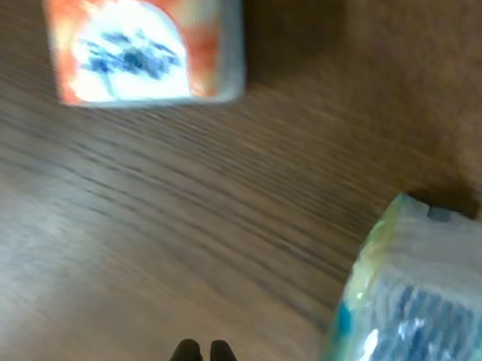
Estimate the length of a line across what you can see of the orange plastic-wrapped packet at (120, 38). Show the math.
Actual size ≈ 5.5 cm
Opposite edges: (50, 38), (241, 38)
Apparent size = 241 - 50 = 191 px
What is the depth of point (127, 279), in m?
0.17
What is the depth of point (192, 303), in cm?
16.1
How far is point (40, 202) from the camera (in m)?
0.18
